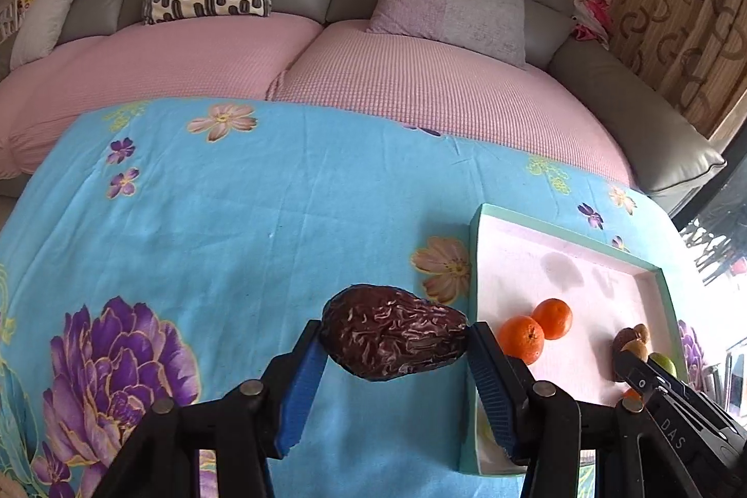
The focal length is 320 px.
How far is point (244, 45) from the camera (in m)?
0.473
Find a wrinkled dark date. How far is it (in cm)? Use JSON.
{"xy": [381, 332], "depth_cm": 10.3}
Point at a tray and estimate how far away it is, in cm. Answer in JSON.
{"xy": [526, 261], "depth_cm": 29.6}
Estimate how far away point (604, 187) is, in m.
0.437
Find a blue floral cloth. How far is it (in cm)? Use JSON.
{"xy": [175, 242], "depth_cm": 22.0}
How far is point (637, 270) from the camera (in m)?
0.321
